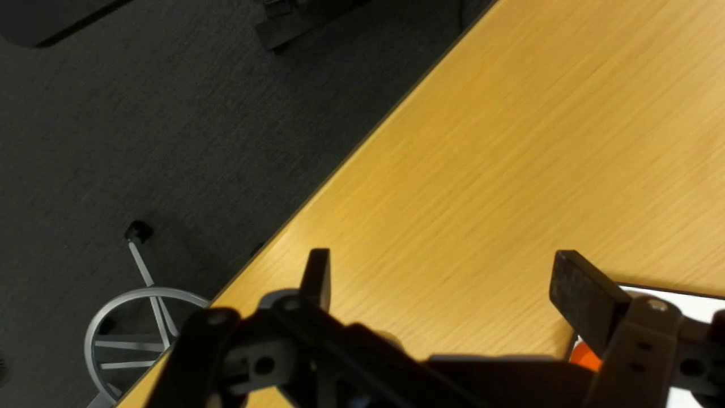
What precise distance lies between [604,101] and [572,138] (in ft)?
0.086

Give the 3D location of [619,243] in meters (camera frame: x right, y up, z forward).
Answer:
(0.164, -0.024, 0.267)

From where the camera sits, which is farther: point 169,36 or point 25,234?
point 25,234

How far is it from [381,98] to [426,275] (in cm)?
96.7

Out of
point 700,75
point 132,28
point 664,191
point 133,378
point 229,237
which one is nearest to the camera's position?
point 700,75

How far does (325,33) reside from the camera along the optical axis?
1.121 m

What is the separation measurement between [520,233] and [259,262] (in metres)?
0.173

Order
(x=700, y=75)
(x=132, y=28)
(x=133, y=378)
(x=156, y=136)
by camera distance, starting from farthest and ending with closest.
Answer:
(x=133, y=378) → (x=156, y=136) → (x=132, y=28) → (x=700, y=75)

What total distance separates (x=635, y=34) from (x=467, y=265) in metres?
0.163

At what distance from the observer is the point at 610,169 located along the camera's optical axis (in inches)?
9.91

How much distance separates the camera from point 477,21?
23.0 cm

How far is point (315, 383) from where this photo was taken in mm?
99

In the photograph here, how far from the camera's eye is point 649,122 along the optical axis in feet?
0.792

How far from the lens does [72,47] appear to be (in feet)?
3.802

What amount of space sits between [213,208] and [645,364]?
133.5 centimetres

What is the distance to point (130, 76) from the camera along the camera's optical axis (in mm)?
1180

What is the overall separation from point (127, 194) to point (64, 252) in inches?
12.76

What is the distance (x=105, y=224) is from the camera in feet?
4.387

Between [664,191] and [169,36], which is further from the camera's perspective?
[169,36]

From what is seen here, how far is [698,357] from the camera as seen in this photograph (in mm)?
111

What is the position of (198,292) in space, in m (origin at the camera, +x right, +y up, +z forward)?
(-0.561, -0.290, 1.410)

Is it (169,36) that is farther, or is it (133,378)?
(133,378)

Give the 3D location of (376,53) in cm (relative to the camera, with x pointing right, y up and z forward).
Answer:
(3.4, 42.1, 113.8)
